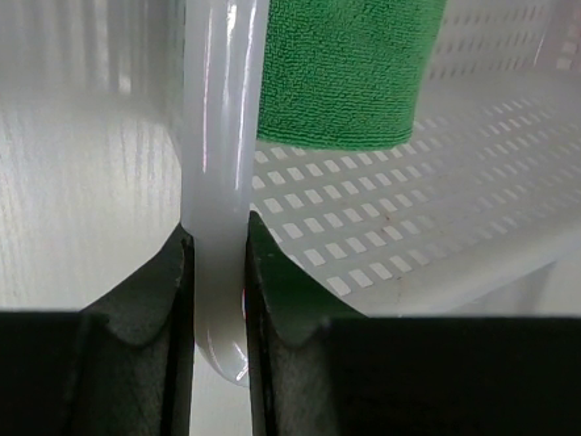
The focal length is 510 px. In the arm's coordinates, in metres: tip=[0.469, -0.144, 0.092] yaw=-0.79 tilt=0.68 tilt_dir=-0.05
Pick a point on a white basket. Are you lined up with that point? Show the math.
White basket: at (229, 37)
Where the gripper would land if lowered straight down: (125, 129)
Gap right in the image ≈ -0.014 m, ignoring height (the point only appears right of the landing spot because of the viewpoint)
Gap up in the image ≈ 0.059 m
Image right, in the arm's axes = (cos(yaw), sin(yaw)) = (cos(-0.79), sin(-0.79)) = (0.704, -0.710)
Image up, in the arm's axes = (-sin(yaw), cos(yaw)) = (0.710, 0.704)
Move = gap right × image right + gap up × image up = -0.014 × (0.704, -0.710) + 0.059 × (0.710, 0.704) = (0.032, 0.051) m
New position = tip + move = (0.469, -0.144) + (0.032, 0.051) = (0.501, -0.093) m
Distance to move = √(0.032² + 0.051²) = 0.060 m
Lined up (within 0.02 m)? 0.060 ≥ 0.02, so no
